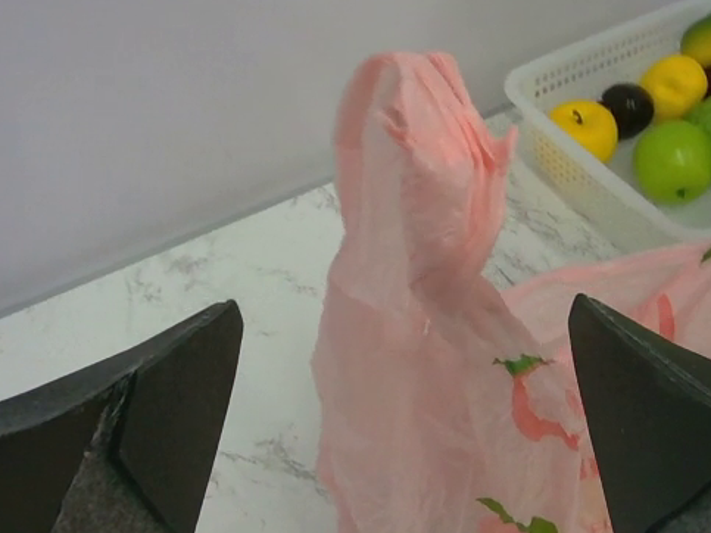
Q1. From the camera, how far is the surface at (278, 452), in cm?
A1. 47.1 cm

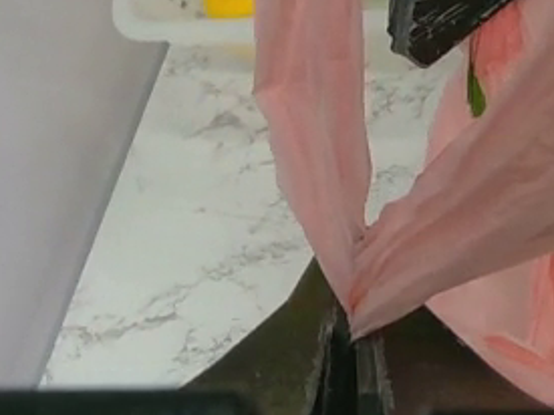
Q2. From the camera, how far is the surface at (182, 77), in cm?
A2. 63.3 cm

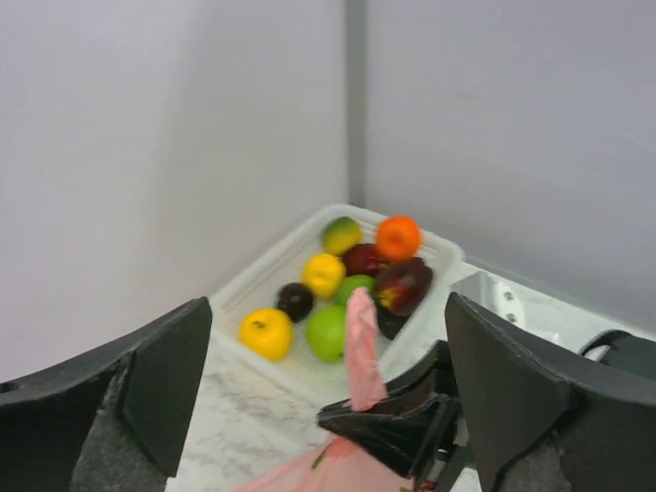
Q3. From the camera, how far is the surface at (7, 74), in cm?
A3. 39.5 cm

